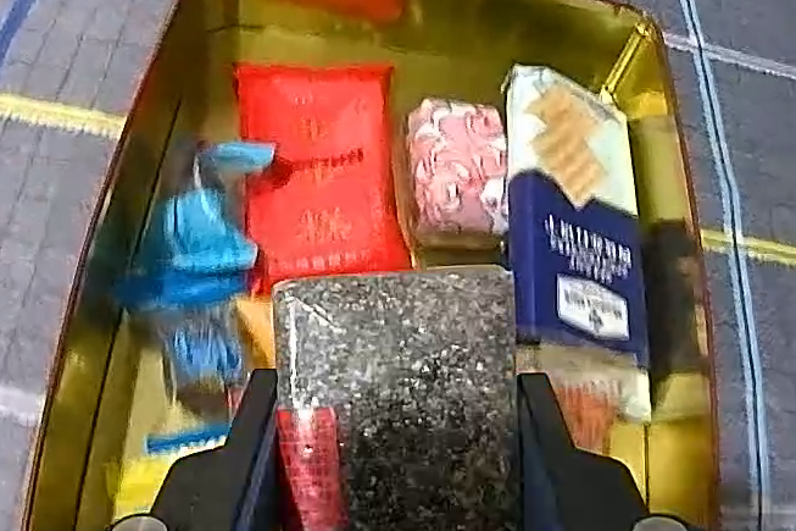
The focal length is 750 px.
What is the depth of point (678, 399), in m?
0.21
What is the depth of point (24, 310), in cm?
22.8
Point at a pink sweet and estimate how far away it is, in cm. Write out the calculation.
Position in the image: (454, 167)
Edge pixels: (454, 100), (454, 247)
Apparent size = 247 - 100 = 147 px
Real size ≈ 5.3 cm
Depth = focal length × real size / apparent size = 750 × 5.3 / 147 = 27.0 cm
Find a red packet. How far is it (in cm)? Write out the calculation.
Position in the image: (323, 167)
Edge pixels: (249, 179), (391, 165)
Apparent size = √((391 - 249)² + (179 - 165)²) = 143 px
Real size ≈ 4.9 cm
Depth = focal length × real size / apparent size = 750 × 4.9 / 143 = 25.7 cm
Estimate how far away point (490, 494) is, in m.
0.10
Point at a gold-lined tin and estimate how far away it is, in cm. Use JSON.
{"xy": [640, 39], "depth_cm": 27.4}
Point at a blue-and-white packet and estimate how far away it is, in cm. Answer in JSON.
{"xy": [573, 253], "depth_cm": 23.6}
